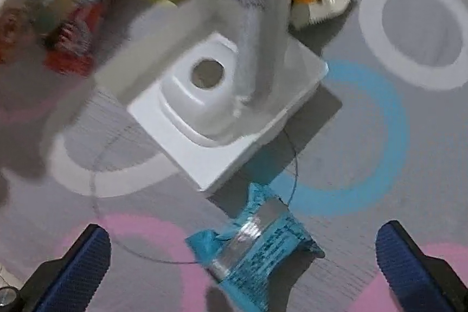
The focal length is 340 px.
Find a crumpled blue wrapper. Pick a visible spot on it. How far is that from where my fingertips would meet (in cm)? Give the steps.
Where the fingertips would meet: pixel (247, 227), depth ≈ 12.9 cm
Crumpled blue wrapper: pixel (254, 252), depth ≈ 15.1 cm
Ahead = object depth - fingertip depth = 15.1 - 12.9 = 2.2 cm
Right of the fingertips ≈ 0.3 cm
Down from the fingertips ≈ 1.9 cm
Straight-line distance = √(ahead² + right² + down²) = √(2.2² + 0.3² + 1.9²) = 2.9 cm
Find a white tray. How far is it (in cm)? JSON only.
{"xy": [229, 112], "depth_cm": 17.6}
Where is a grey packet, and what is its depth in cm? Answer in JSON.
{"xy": [260, 25], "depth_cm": 15.6}
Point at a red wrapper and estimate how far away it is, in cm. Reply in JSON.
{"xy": [87, 4], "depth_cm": 20.2}
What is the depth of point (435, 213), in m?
0.173
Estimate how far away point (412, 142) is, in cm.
18.8
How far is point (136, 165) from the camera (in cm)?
19.1
